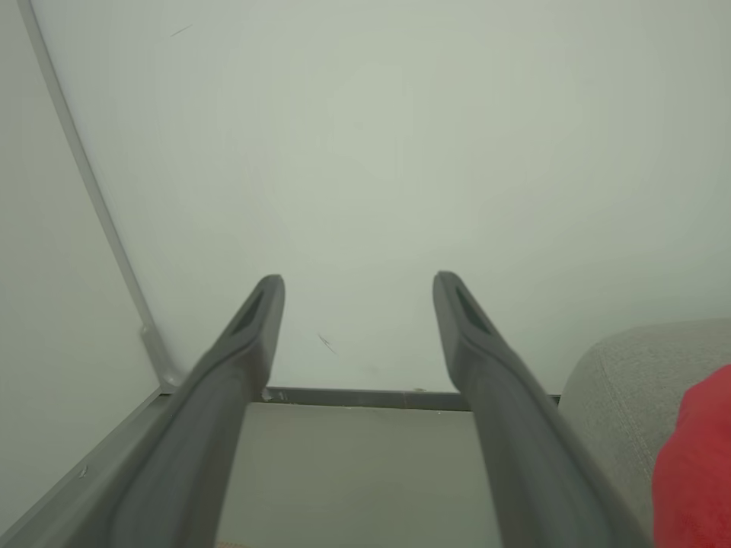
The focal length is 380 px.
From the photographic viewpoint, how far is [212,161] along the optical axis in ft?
2.449

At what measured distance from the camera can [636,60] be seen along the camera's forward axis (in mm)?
535

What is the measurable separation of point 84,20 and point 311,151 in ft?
1.675

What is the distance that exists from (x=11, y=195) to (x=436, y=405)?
95.3 cm

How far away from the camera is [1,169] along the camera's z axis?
653 mm

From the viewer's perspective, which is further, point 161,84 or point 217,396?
point 161,84

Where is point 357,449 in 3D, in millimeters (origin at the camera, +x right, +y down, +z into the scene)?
(-16, 369, 767)

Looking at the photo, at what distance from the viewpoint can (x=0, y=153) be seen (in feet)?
2.147

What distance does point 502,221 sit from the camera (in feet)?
2.155

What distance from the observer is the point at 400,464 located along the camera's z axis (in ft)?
2.363

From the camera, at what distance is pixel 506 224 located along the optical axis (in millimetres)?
656

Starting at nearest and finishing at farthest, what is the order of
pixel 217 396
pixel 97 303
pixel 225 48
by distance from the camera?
pixel 217 396 → pixel 225 48 → pixel 97 303

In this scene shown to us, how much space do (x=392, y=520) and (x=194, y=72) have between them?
0.865 m

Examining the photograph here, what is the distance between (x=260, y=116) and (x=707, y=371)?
70.5cm

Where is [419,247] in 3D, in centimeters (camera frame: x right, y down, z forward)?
(9.9, -4.7, 70.9)

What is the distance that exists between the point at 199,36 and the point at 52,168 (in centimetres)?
42.0

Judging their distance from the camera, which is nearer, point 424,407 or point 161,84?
point 161,84

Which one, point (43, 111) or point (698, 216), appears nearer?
point (698, 216)

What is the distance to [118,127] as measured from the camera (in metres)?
0.769

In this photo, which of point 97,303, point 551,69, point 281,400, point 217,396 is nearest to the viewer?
point 217,396

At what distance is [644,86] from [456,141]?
0.252 metres

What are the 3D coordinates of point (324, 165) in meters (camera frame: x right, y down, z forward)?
(-0.074, -0.195, 0.695)

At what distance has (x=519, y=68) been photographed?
1.874 ft
